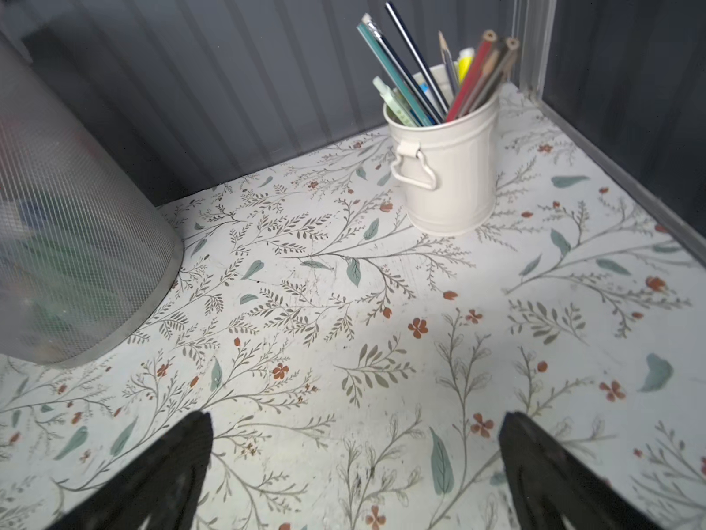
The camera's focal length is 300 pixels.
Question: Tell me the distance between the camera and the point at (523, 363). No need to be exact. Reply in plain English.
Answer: The depth is 21 centimetres.

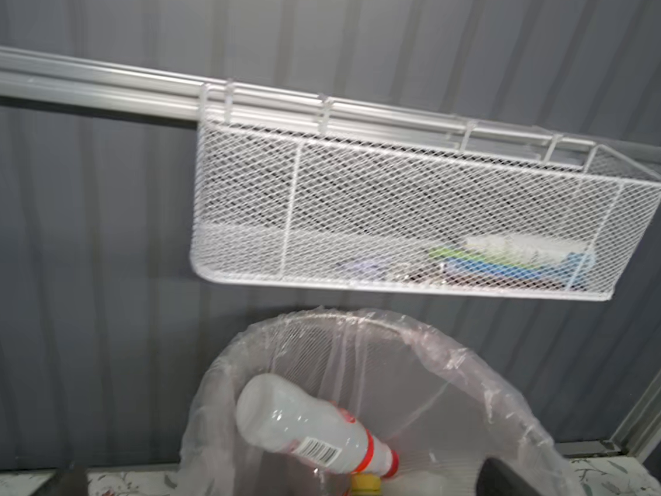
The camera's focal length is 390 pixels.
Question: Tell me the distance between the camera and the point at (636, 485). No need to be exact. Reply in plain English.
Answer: The depth is 69 centimetres.

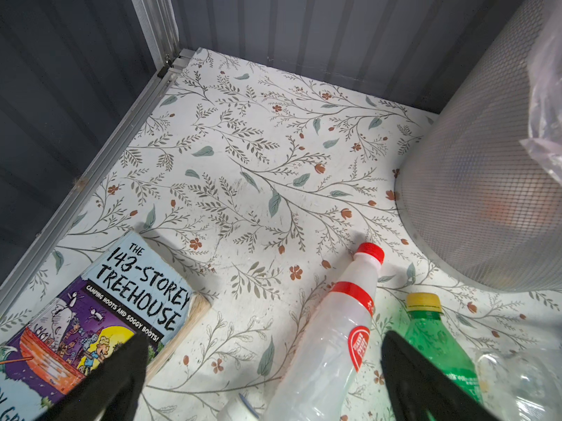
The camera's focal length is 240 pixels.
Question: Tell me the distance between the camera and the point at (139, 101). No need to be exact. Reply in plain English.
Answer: The depth is 43 centimetres.

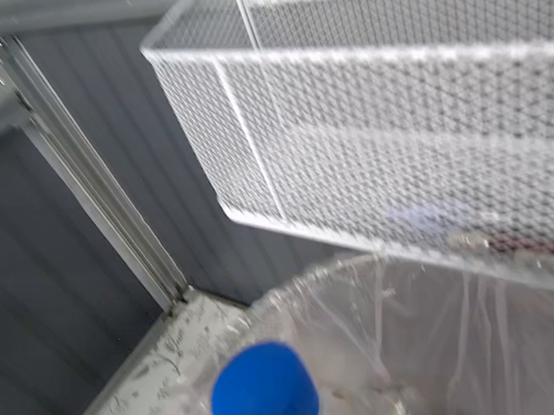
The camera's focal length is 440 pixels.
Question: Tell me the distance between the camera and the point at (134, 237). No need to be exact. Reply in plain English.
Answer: The depth is 75 centimetres.

